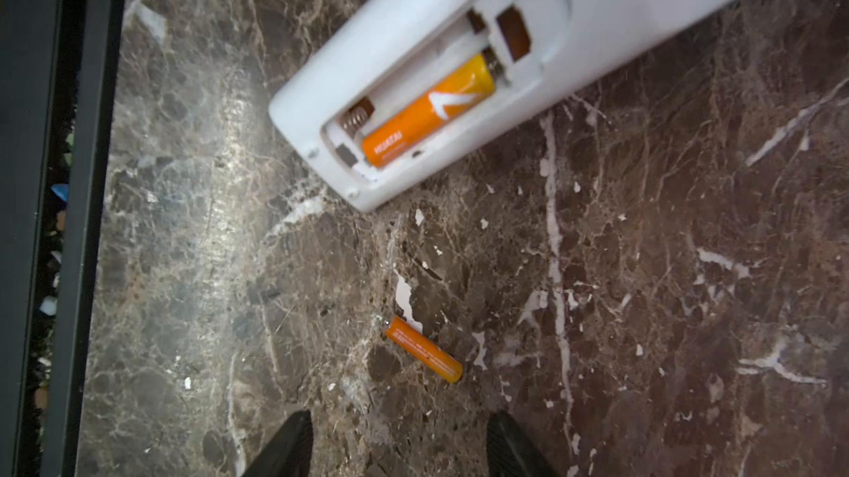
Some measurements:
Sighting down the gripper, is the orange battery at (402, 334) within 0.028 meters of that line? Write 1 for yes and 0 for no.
1
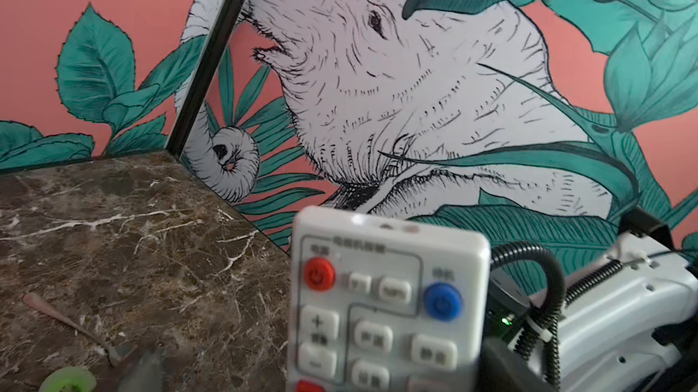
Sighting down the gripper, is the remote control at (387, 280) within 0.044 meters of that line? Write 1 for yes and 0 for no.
1
